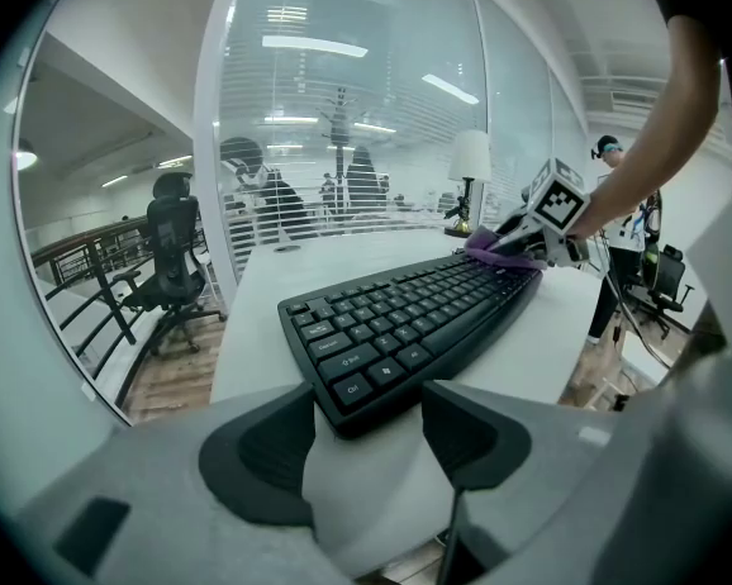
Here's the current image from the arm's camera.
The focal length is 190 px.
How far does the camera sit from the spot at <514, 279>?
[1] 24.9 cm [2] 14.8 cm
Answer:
[1] 24.9 cm
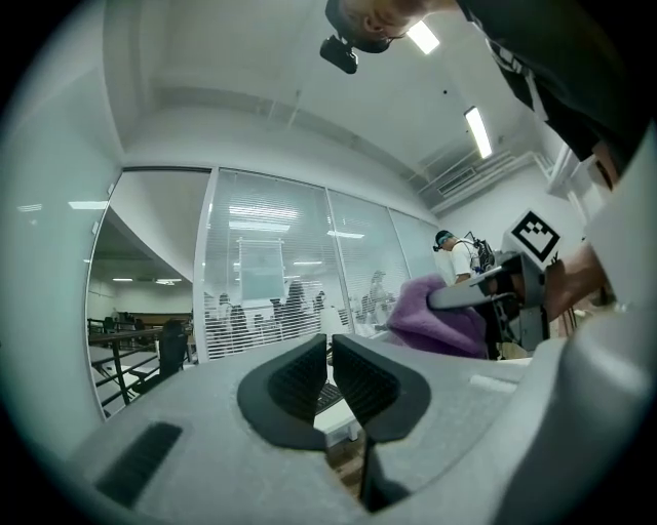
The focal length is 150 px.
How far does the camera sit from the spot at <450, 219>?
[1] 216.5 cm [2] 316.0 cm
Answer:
[2] 316.0 cm
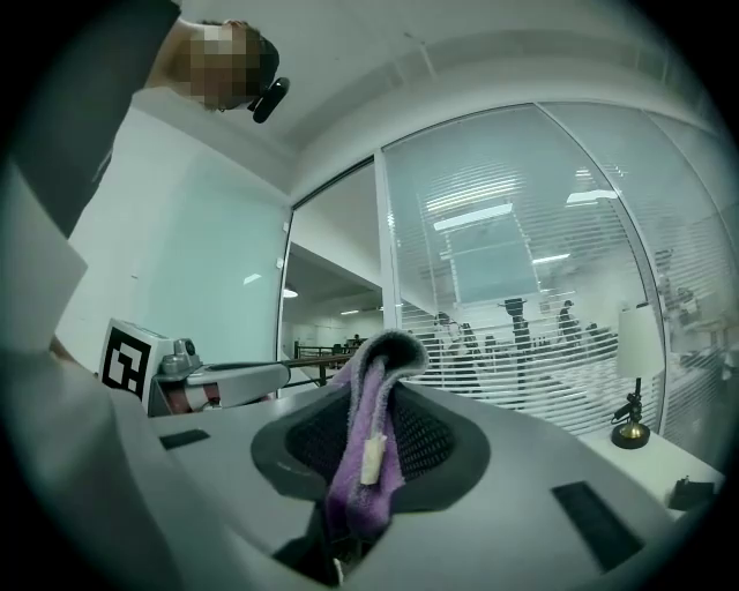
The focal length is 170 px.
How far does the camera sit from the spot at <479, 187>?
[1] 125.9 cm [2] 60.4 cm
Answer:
[2] 60.4 cm
